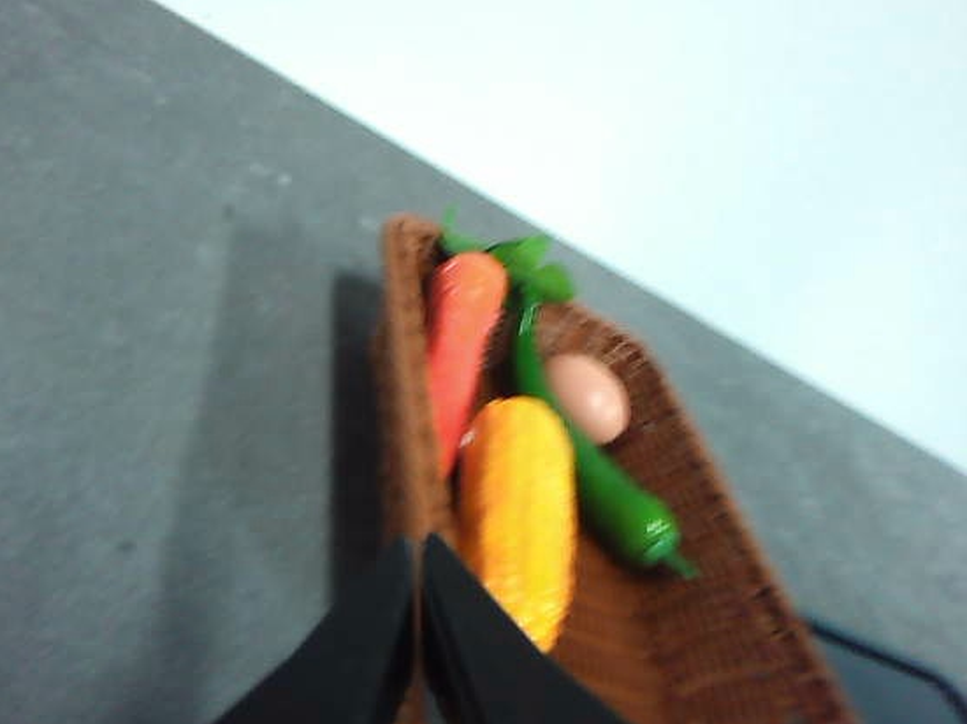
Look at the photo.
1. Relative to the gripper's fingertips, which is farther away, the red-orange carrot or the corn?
red-orange carrot
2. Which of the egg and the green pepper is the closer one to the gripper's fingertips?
green pepper
